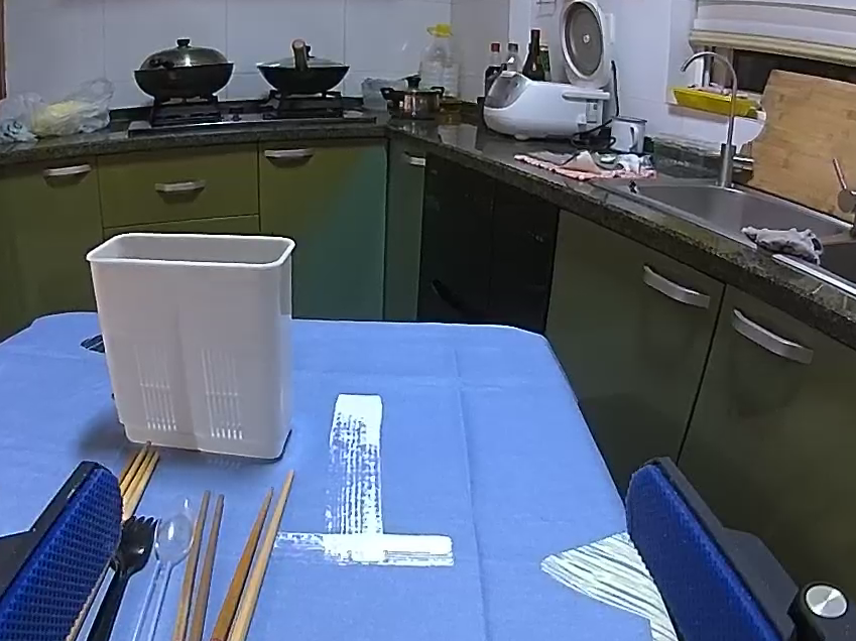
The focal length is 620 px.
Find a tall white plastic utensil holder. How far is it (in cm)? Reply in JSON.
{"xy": [195, 314], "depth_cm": 41.3}
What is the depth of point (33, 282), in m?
1.687
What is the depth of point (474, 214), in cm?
140.1
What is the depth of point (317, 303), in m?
2.019
